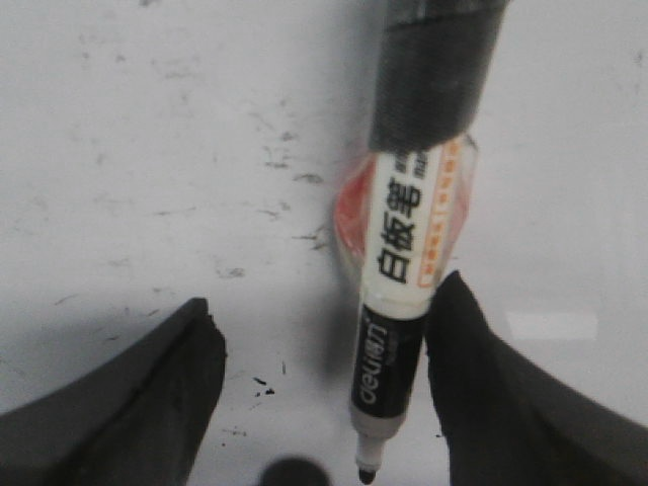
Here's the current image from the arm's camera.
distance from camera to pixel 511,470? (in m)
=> Its depth is about 0.072 metres.
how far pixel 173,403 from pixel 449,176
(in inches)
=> About 2.5 inches apart.
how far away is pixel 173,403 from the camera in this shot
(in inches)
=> It's about 3.4 inches away.
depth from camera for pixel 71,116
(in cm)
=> The depth is 11.4 centimetres.
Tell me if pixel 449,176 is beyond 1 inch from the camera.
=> Yes
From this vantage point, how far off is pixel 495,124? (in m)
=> Pixel 495,124 sits about 0.111 metres away.
